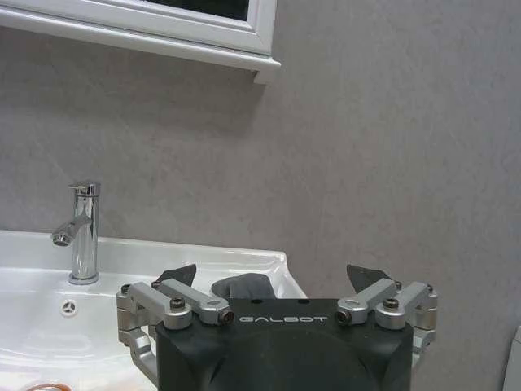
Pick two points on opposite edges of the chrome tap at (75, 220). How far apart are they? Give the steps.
Physical span ≈ 18.9 cm
Edge pixels: (74, 283), (76, 183)
Apparent span = √((76 - 74)² + (283 - 183)²) = 100 px
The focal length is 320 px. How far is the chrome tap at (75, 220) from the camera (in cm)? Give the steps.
Distance = focal length · physical span / apparent span = 320 · 18.9 / 100 = 60.5 cm
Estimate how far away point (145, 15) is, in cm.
53.2
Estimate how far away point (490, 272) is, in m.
0.842
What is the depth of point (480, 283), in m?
0.840
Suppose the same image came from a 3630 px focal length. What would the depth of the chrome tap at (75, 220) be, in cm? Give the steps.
Distance = focal length · physical span / apparent span = 3630 · 18.9 / 100 = 686.1 cm
